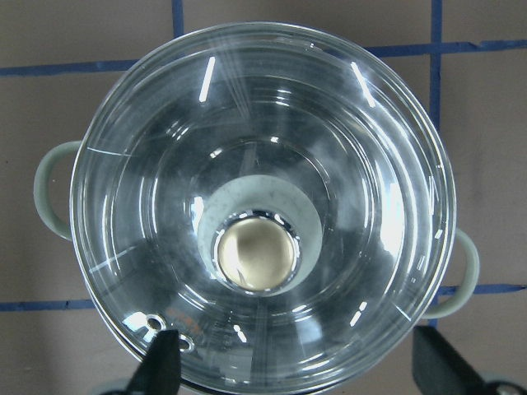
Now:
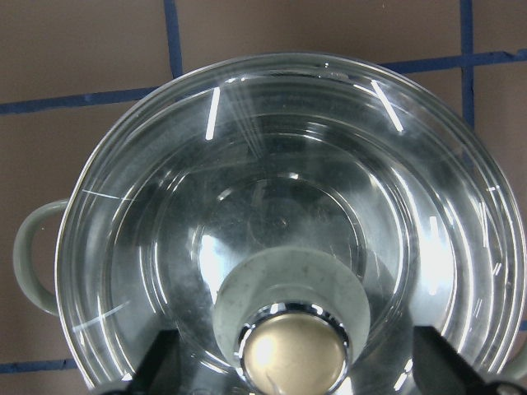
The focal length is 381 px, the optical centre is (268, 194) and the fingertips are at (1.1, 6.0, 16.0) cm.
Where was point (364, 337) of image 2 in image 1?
[316, 253]
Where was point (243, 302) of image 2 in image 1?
[221, 219]
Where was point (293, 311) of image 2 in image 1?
[258, 216]
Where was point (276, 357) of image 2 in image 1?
[242, 252]
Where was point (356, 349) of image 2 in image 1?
[309, 259]
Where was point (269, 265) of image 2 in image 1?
[243, 189]
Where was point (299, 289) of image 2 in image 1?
[264, 203]
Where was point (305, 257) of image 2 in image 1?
[272, 184]
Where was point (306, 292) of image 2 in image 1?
[270, 206]
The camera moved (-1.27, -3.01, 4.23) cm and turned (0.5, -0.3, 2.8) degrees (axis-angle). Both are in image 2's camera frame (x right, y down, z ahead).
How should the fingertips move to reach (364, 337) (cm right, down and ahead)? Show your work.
Same point in image 1: (316, 253)
Lens distortion: small
With the camera's turn undone = (316, 253) rotated by (-0.5, 0.3, -2.8) degrees = (321, 254)
Parallax in y = 254 - 337 = -83 px
Pixels from centre = 254 - 194 = 60 px
Depth = (focal length * move down - pixels from centre * move ahead) / parallax = (381 * (-3.01) - 60 * 4.23) / (-83) = (-1146.81 - 253.8) / (-83) = -1400.61 / (-83) = 16.9 cm
Right of the camera = (x - centre x) * depth / focal length = (364 - 268) * 16.9 / 381 = 4.3 cm
Down from the camera = (y - centre y) * depth / focal length = (337 - 194) * 16.9 / 381 = 6.3 cm
From the fingertips = (right, down, depth) - fingertips = (4.3, 6.3, 16.9) - (1.1, 6.0, 16.0) = (3.2, 0.3, 0.9) cm
Between the fingers? maybe
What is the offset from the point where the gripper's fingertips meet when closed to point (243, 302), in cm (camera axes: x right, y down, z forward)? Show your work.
Same point in image 1: (221, 219)
Lens distortion: small
With the camera's turn undone = (221, 219) rotated by (-0.5, 0.3, -2.8) degrees = (224, 225)
Parallax in y = 225 - 302 = -77 px
Pixels from centre = 225 - 194 = 31 px
Depth = (focal length * move down - pixels from centre * move ahead) / parallax = (381 * (-3.01) - 31 * 4.23) / (-77) = (-1146.81 - 131.13) / (-77) = -1277.94 / (-77) = 16.6 cm
Right of the camera = (x - centre x) * depth / focal length = (243 - 268) * 16.6 / 381 = -1.1 cm
Down from the camera = (y - centre y) * depth / focal length = (302 - 194) * 16.6 / 381 = 4.7 cm
From the fingertips = (right, down, depth) - fingertips = (-1.1, 4.7, 16.6) - (1.1, 6.0, 16.0) = (-2.2, -1.3, 0.6) cm
Between the fingers? maybe
